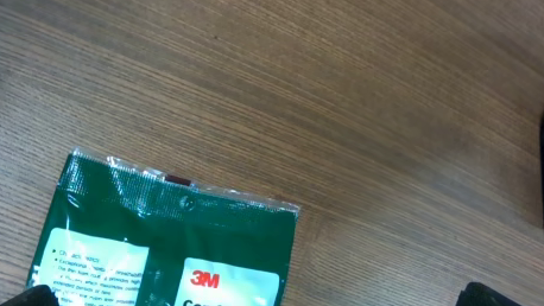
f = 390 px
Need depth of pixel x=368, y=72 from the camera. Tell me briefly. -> Around 28.4 centimeters.
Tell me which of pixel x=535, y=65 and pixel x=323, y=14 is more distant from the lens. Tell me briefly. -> Pixel x=535, y=65, by depth.
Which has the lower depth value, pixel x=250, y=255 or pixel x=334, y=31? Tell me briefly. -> Pixel x=250, y=255, I think.
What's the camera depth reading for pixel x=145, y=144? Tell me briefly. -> 22.4 centimeters or so.
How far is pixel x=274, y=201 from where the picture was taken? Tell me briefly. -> Pixel x=274, y=201 sits about 24.5 centimeters away.
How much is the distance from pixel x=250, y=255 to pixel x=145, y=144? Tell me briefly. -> I'd say 9.0 centimeters.
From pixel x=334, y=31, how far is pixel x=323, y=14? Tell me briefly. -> Around 1.4 centimeters, point to point.
